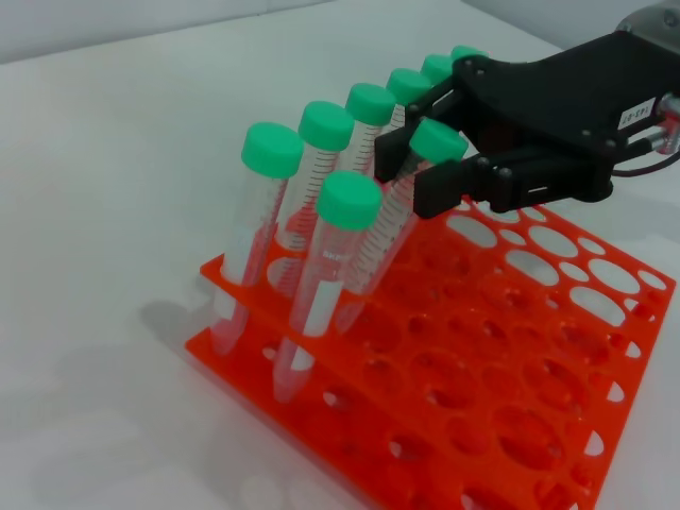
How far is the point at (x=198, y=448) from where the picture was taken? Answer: 25.7cm
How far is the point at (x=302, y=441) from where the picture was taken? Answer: 27.2cm
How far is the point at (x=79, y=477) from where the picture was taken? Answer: 23.5cm
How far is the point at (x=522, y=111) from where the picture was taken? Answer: 24.3cm
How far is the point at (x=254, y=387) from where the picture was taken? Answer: 28.0cm
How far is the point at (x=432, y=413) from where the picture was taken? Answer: 24.2cm
